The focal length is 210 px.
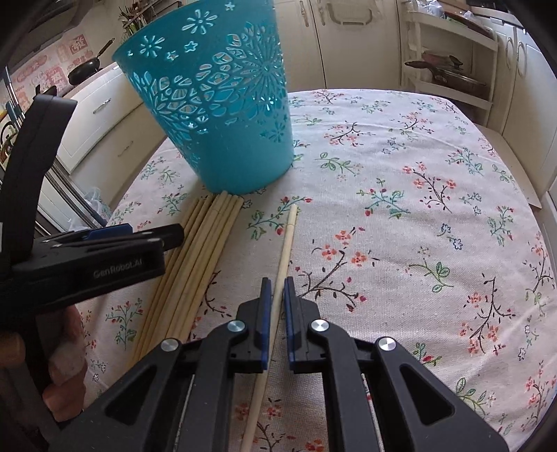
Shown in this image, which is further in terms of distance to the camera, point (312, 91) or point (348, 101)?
point (312, 91)

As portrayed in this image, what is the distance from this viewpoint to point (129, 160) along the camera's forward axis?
1.034m

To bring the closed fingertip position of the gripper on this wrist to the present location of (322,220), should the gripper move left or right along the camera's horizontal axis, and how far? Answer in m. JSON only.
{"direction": "right", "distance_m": 0.030}

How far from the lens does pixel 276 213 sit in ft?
0.544

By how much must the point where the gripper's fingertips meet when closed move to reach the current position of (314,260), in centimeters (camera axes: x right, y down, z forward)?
(2.1, -1.8, 0.7)

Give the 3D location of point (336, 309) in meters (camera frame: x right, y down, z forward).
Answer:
(0.033, 0.044, 0.115)

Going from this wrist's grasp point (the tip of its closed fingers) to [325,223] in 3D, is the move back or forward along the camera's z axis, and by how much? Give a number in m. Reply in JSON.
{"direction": "forward", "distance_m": 0.022}

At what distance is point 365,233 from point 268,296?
79 mm

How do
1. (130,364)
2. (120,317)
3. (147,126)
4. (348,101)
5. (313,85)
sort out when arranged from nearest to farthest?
(130,364)
(120,317)
(348,101)
(313,85)
(147,126)

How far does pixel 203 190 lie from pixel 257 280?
11.8 centimetres

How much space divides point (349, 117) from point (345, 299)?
0.716ft

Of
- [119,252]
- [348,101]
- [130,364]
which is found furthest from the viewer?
[348,101]

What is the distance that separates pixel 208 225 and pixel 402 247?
0.149 m

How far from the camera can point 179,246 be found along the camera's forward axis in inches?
6.53

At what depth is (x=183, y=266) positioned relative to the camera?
154mm

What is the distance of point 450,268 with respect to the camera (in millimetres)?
106

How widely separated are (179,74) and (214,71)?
0.021 meters

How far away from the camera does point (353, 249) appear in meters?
0.134

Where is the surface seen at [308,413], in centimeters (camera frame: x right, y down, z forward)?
(1.6, 9.5, 8.2)

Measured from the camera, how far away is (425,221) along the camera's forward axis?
0.429 ft

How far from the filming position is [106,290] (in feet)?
0.225

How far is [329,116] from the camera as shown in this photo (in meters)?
0.236

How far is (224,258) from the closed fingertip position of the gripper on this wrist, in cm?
5.0

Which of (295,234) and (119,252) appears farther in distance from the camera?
(295,234)

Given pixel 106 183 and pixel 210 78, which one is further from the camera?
pixel 106 183

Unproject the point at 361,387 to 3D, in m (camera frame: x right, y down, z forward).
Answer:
(0.023, 0.044, 0.046)
